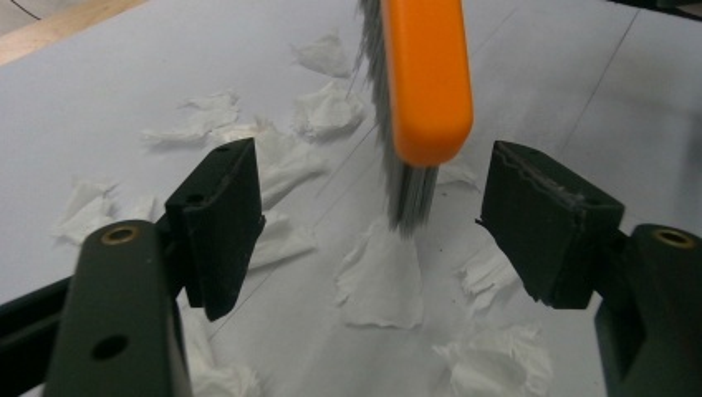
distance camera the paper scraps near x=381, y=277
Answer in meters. 0.176 meters
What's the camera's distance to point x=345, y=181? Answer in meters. 0.214 meters
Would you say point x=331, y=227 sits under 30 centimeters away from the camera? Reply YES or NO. YES
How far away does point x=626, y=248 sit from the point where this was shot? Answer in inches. 2.8 inches
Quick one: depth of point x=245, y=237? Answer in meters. 0.101 meters
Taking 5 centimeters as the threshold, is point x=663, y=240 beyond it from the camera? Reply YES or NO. YES
